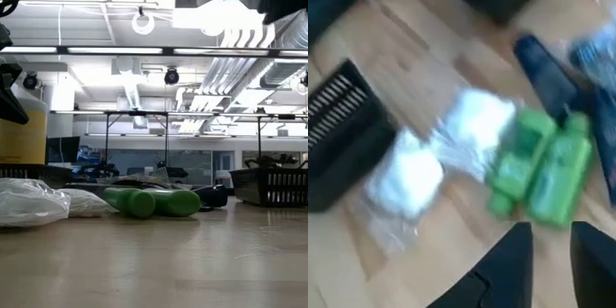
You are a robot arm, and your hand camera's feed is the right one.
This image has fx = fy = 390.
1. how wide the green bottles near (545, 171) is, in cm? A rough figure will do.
4 centimetres
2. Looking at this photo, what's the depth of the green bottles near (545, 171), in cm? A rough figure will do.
33 centimetres
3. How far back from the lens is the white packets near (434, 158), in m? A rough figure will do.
0.39 metres
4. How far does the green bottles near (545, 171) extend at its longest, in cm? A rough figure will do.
10 centimetres
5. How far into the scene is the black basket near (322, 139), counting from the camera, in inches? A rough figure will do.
18 inches
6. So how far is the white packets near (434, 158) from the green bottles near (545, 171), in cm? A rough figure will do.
12 centimetres
